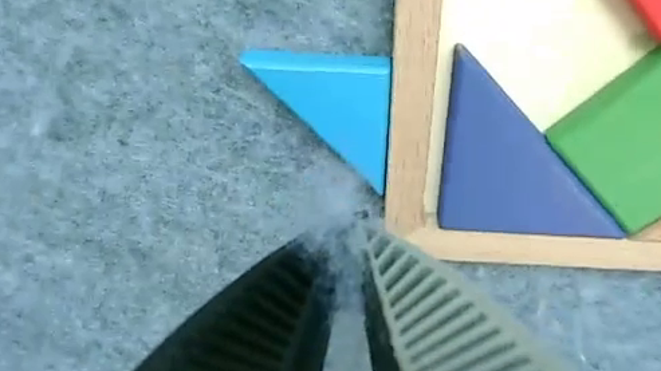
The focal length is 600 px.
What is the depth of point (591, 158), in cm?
14.4
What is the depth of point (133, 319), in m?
0.180
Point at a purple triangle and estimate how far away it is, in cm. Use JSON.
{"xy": [506, 181], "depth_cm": 14.7}
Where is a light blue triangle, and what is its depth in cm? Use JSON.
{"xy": [339, 94], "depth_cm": 14.0}
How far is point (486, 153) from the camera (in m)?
0.144
